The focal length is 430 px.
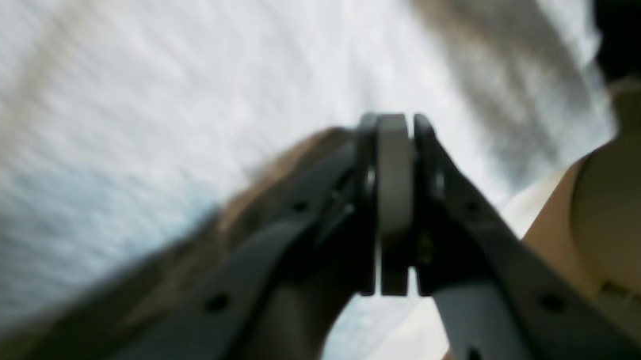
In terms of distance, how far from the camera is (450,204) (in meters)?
0.084

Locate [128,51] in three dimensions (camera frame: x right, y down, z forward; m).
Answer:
(-0.041, -0.029, 0.101)

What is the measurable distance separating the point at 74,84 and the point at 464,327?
0.315 ft

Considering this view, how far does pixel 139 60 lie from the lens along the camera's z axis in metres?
0.103

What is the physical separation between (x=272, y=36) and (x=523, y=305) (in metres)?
0.085

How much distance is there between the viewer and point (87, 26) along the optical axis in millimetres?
98

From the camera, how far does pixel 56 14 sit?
0.314 feet

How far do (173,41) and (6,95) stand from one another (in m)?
0.034

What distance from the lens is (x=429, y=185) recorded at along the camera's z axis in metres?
0.091

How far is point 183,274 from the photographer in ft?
0.395

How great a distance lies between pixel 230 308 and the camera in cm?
6.7

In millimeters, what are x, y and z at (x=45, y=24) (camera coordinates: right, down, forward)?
(-55, -32, 96)

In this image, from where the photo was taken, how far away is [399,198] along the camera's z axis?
0.308 feet

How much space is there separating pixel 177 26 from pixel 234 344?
7.4cm

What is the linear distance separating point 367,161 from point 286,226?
0.025 meters

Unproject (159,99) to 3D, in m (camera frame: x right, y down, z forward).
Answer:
(-0.036, -0.019, 0.106)

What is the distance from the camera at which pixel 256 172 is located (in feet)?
0.390
